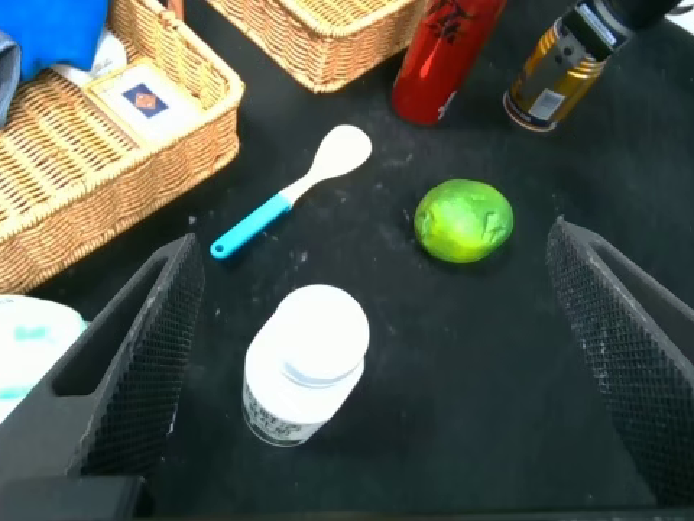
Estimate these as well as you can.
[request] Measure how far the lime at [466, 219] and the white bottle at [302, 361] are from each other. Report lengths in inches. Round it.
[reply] approx. 8in
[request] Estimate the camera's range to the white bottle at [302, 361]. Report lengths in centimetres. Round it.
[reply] approx. 18cm
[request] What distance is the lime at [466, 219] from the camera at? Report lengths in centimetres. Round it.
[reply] approx. 35cm
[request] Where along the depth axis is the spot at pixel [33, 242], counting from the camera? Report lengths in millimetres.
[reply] approx. 280mm
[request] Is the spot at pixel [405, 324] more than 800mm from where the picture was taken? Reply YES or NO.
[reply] NO
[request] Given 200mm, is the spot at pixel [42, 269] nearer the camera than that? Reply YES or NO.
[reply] NO
